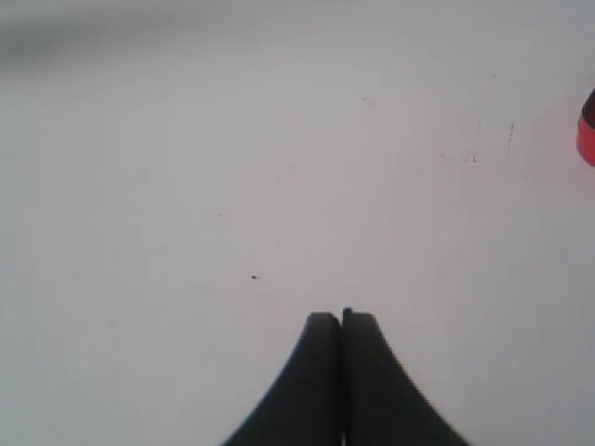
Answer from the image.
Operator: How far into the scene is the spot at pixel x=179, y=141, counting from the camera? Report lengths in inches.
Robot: Approximately 16.6 in.
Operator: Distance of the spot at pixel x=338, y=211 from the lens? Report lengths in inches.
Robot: Approximately 13.9 in.
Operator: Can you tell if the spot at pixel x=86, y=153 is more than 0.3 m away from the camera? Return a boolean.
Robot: True
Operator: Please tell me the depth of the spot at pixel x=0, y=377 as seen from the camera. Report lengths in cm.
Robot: Approximately 29.8 cm.
